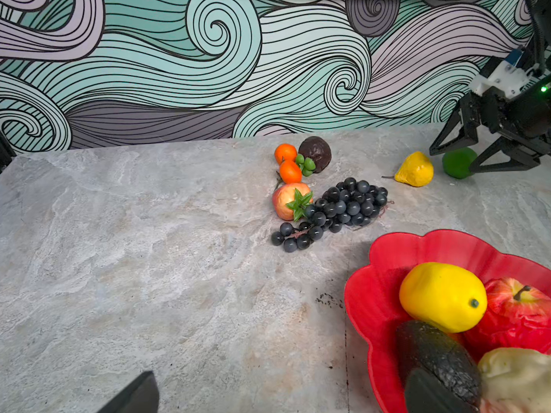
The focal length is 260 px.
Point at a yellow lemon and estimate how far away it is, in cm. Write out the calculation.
Location: (443, 291)
Endpoints: (431, 324), (457, 266)
Apparent size = sqrt((457 - 431)^2 + (324 - 266)^2) = 64 px
Physical size ≈ 5.7 cm
Distance = focal length * physical size / apparent size = 260 * 5.7 / 64 = 23.2 cm
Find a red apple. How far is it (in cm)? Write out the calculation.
Location: (283, 197)
Endpoints: (277, 215), (297, 182)
Apparent size = sqrt((297 - 277)^2 + (215 - 182)^2) = 39 px
Physical size ≈ 5.3 cm
Distance = focal length * physical size / apparent size = 260 * 5.3 / 39 = 35.3 cm
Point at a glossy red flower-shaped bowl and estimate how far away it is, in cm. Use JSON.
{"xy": [466, 248], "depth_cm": 32.0}
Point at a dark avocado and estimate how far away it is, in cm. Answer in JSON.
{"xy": [427, 349], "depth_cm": 21.9}
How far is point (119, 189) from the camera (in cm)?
43.9
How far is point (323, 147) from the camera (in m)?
0.466
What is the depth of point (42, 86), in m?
0.475
